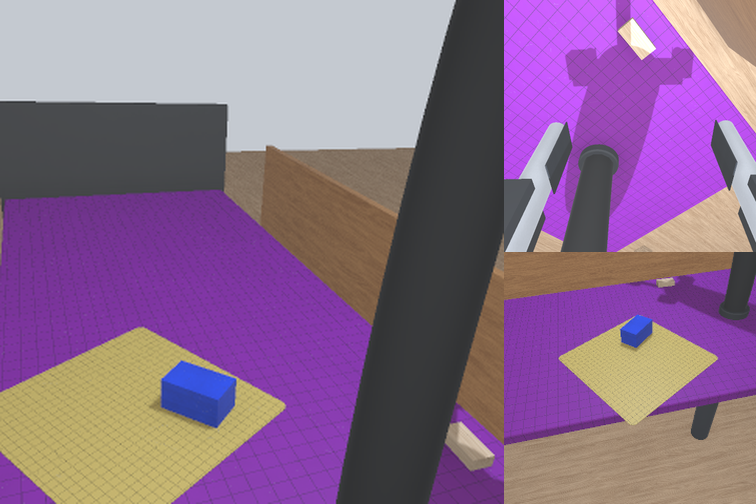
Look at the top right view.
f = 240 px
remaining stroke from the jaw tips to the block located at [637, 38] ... 274 mm
